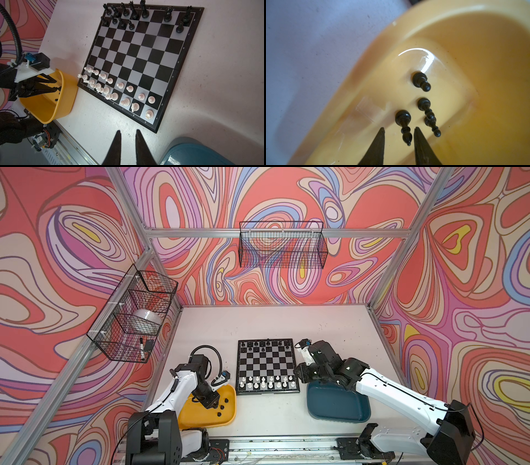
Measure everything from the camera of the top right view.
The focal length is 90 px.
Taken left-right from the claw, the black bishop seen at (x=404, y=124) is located 0.3 inches to the right.
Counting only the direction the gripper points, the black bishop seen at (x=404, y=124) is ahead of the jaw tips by 0.4 inches.
